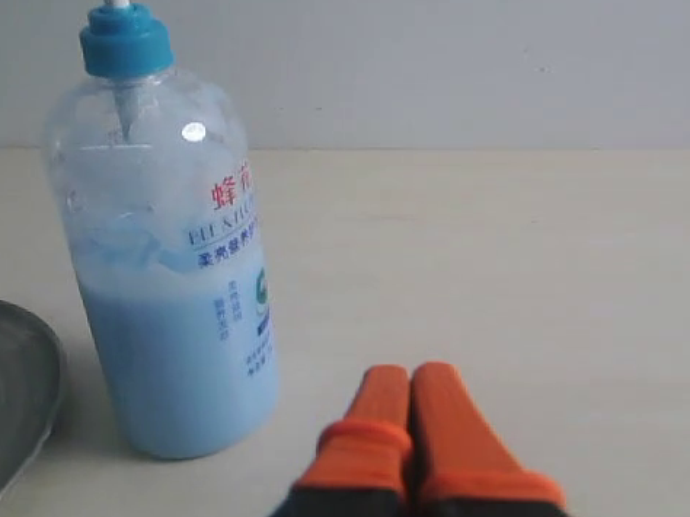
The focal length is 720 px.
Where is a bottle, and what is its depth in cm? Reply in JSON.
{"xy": [172, 277], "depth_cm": 31.9}
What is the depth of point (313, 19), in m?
0.645
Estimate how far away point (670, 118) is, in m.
0.673
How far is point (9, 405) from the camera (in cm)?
40.5
